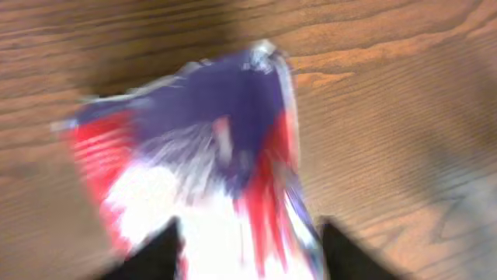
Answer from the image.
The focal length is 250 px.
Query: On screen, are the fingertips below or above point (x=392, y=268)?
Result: above
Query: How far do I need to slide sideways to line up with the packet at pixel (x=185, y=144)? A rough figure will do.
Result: left by 2 inches
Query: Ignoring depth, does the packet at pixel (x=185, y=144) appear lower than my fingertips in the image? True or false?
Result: false
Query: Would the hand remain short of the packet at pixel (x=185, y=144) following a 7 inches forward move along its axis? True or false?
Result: false
